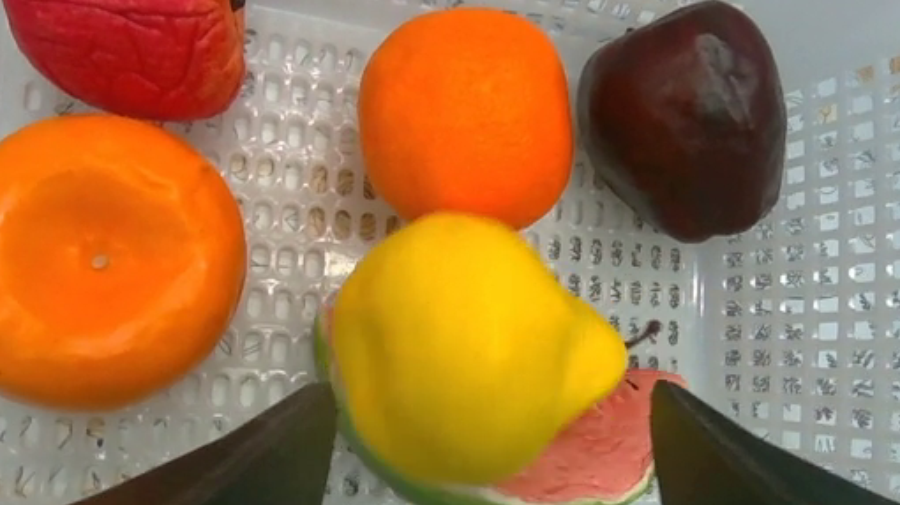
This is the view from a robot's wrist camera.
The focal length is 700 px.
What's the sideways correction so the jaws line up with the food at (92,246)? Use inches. left: 4.2 in
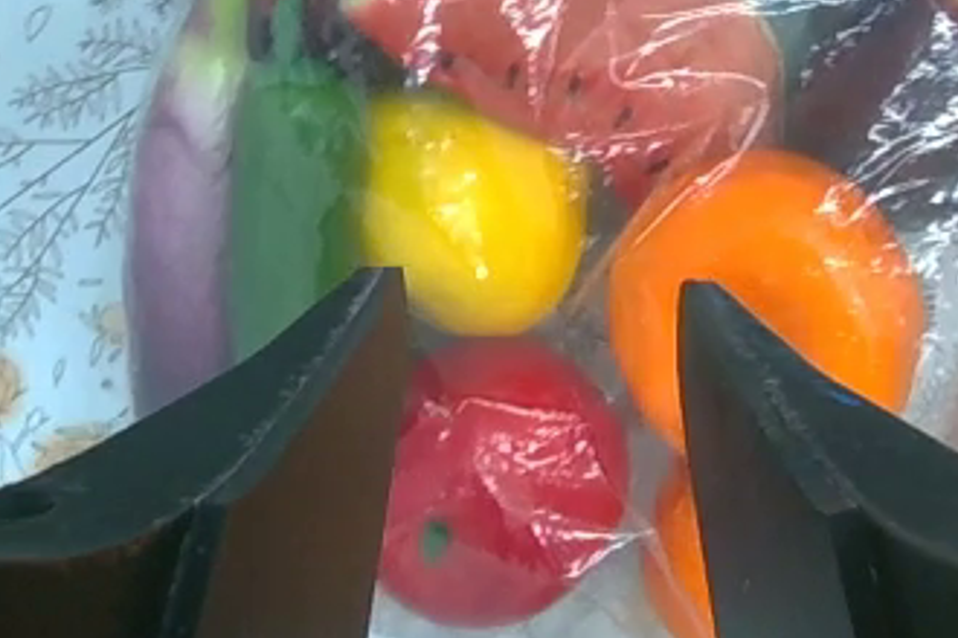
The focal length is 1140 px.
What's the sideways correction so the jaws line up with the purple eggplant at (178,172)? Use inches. left: 3.4 in
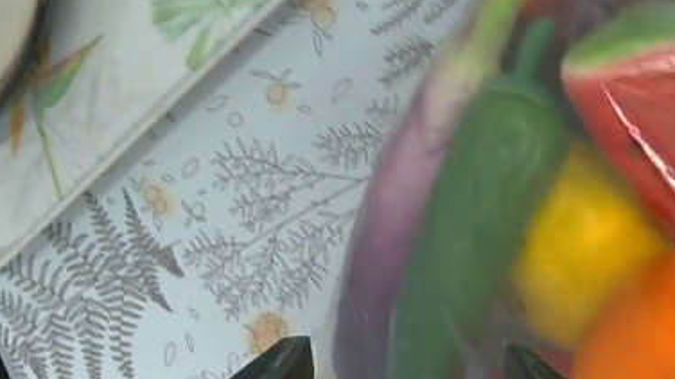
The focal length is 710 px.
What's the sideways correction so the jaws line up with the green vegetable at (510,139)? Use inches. right: 1.0 in
